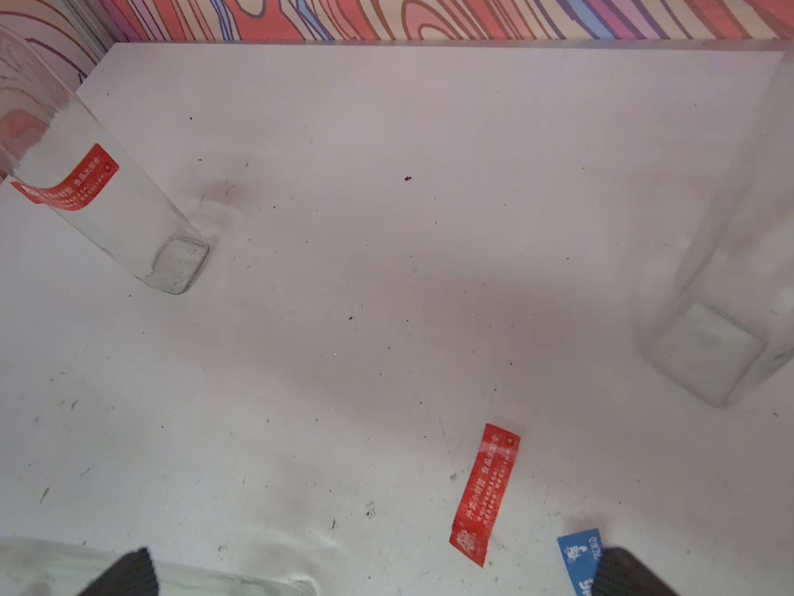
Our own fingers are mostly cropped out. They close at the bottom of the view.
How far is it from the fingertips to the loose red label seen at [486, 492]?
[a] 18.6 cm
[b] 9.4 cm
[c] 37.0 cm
[a] 18.6 cm
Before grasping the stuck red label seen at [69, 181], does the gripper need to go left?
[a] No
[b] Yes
[b] Yes
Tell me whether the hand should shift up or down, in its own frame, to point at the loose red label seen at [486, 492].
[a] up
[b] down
[b] down
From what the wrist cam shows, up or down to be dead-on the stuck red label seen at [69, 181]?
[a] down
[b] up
[b] up
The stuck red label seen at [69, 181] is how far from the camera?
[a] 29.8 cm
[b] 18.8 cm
[a] 29.8 cm
